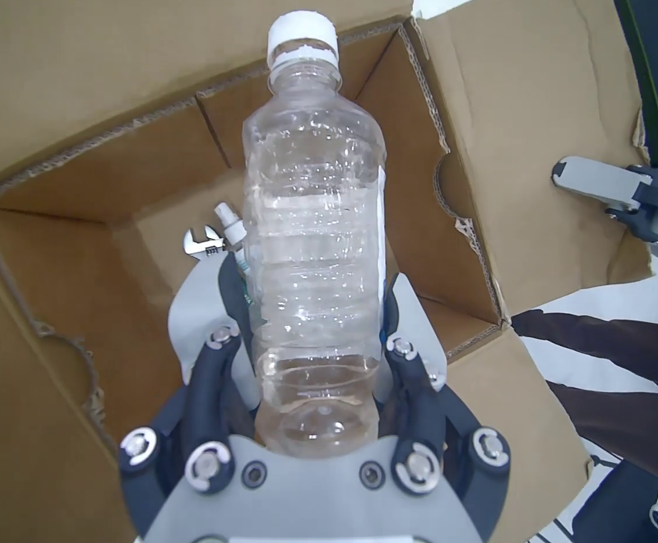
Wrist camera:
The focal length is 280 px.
I'd like to know how much farther the small spray bottle near (231, 226) is than the point at (127, 455) from where the camera is.
Roughly 21.8 cm.

How far do you reckon the small spray bottle near (231, 226) is from the wrench near (204, 247)?
Roughly 4.0 cm.

Given 60 cm, is the wrench near (204, 247) nearer the camera than that?
Yes.

Am I right that the point at (232, 287) is closer to the camera than the point at (159, 466), or not?
No.

is the camera less than 20 cm away from the point at (309, 120)
Yes.

From where this photo was taken, how far away is the point at (308, 38)?
Roughly 11.0 cm.

